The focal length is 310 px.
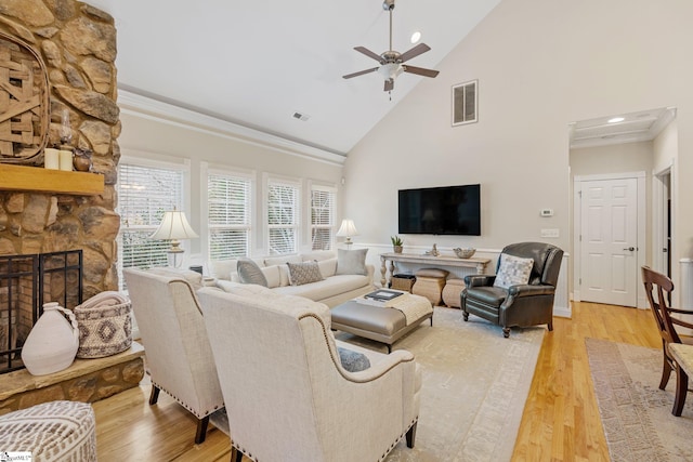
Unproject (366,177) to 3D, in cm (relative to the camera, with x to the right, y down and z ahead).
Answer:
(43, -113, 668)

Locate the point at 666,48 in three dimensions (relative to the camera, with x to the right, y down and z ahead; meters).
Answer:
(3.96, -2.26, 3.88)

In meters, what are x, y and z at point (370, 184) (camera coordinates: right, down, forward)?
(0.51, -0.98, 6.62)

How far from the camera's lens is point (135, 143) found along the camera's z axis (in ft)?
11.9

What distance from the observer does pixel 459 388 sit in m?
2.56

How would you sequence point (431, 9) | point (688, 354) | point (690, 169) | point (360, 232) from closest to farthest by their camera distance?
point (688, 354), point (690, 169), point (431, 9), point (360, 232)

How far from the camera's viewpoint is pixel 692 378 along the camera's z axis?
5.58 feet

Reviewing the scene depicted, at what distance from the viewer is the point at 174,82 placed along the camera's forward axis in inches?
147

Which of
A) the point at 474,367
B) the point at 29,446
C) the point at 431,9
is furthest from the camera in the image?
the point at 431,9

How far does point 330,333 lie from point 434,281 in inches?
172

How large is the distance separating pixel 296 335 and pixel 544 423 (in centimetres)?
208

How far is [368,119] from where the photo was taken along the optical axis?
245 inches

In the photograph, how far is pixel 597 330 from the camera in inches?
157

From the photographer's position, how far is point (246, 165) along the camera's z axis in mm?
4922

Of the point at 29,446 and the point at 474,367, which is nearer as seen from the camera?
the point at 29,446

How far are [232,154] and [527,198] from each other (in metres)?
4.57

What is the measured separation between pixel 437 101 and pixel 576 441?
17.0 feet

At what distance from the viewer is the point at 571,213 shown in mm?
5367

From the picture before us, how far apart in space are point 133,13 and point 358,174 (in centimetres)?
455

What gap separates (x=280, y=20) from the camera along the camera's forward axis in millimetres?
3594

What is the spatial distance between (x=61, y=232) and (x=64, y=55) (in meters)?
1.26

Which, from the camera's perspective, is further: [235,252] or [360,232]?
[360,232]

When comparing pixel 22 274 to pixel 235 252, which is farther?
pixel 235 252
